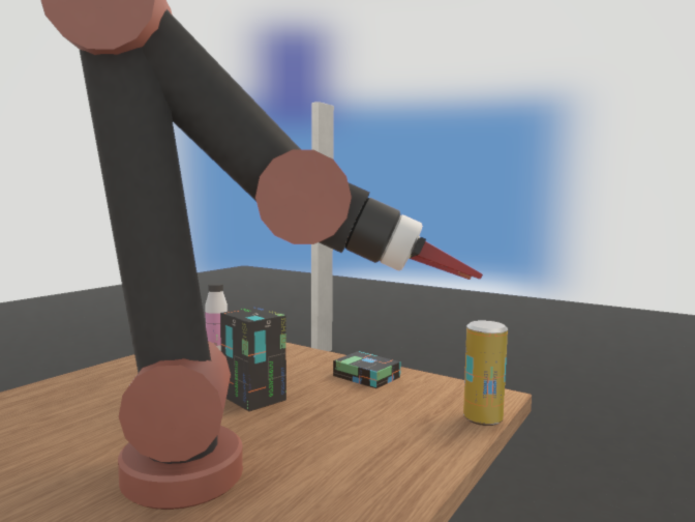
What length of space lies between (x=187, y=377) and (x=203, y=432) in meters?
0.058

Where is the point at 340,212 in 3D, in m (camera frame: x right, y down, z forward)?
(-0.008, -0.051, 0.551)

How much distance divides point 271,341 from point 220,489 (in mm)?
257

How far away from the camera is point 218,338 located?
1007 mm

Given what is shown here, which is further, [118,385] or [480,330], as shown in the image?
[118,385]

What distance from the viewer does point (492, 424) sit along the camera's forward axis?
2.337 feet

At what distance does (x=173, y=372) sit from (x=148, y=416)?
5.1cm

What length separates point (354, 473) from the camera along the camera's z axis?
583 mm

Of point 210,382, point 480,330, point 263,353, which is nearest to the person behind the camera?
point 210,382

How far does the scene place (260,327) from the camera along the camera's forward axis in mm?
737

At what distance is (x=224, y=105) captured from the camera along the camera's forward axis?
1.685 feet

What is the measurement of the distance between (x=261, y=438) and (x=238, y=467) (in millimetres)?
107

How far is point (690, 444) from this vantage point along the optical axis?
6.846 feet

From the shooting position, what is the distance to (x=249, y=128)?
20.73 inches

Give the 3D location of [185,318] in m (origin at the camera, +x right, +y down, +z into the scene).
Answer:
(-0.163, 0.058, 0.516)

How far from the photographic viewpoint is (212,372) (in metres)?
0.530

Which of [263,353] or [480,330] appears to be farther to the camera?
[263,353]

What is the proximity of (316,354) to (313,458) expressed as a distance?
40.3 cm

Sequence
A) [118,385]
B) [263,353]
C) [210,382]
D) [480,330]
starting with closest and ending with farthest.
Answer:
[210,382]
[480,330]
[263,353]
[118,385]

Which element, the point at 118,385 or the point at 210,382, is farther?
the point at 118,385

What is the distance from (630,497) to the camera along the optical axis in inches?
67.25

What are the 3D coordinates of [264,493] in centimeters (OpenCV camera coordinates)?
(-8.7, 24.1, 53.8)

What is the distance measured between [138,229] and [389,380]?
517 millimetres
